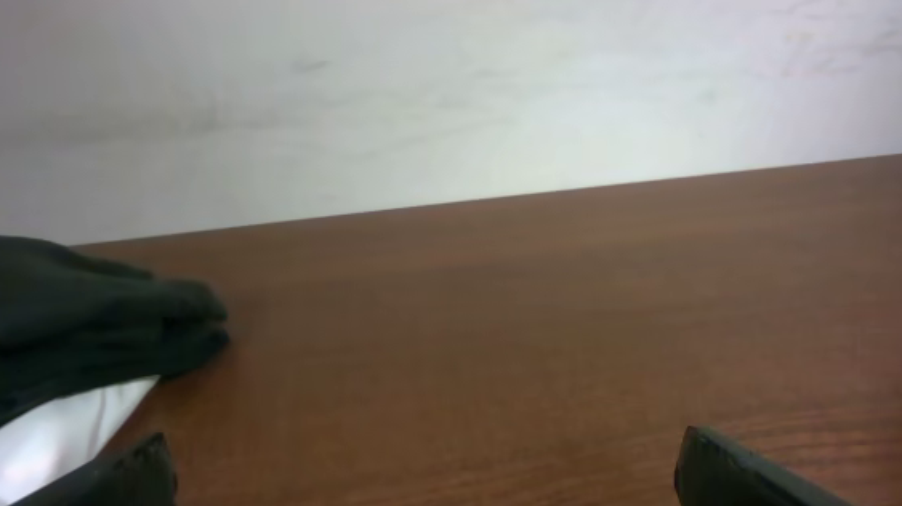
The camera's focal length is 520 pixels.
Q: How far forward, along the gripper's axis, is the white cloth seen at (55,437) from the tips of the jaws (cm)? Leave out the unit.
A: 14.4
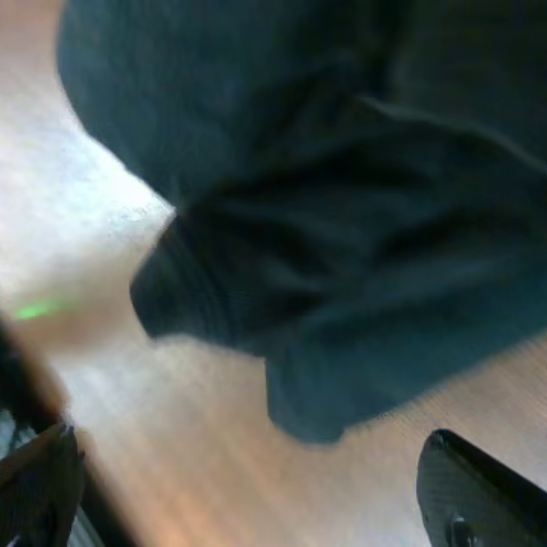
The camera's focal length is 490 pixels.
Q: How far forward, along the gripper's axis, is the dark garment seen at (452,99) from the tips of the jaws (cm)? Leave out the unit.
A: 8.4
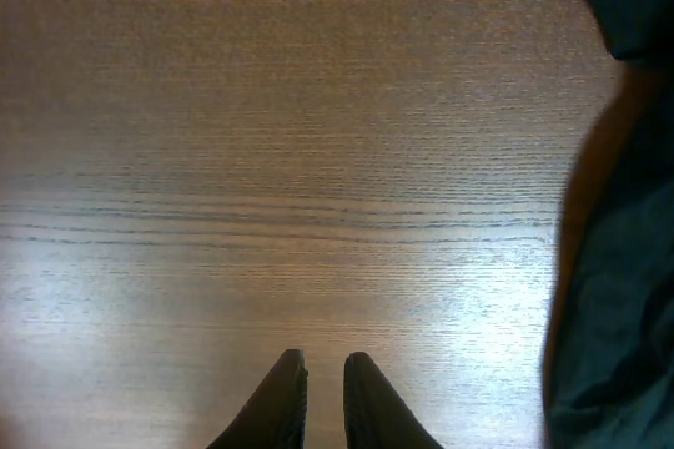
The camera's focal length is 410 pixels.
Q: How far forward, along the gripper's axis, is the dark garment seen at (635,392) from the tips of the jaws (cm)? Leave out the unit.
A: 11.7
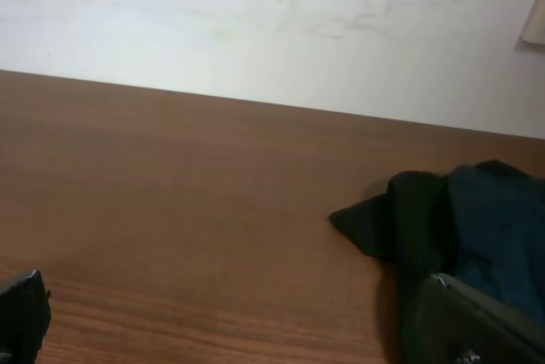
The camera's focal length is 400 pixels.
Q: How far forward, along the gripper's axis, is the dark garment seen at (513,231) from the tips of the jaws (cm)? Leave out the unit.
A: 17.9
